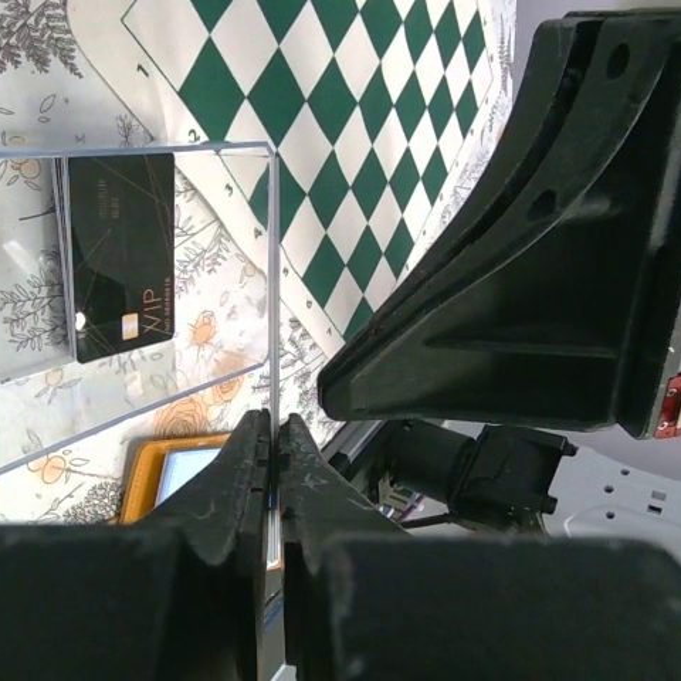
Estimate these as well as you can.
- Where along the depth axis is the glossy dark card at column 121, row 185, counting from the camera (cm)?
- 24.7 cm
